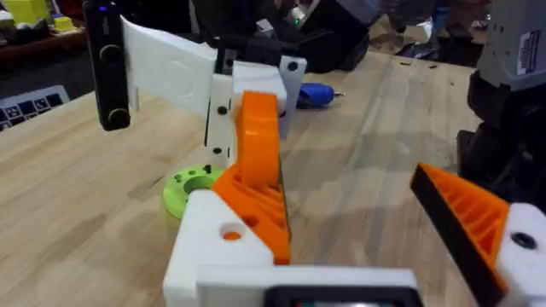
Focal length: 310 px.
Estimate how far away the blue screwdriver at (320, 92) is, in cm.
56.8
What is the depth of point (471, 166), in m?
0.451
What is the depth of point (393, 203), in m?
0.410
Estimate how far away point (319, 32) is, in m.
0.324
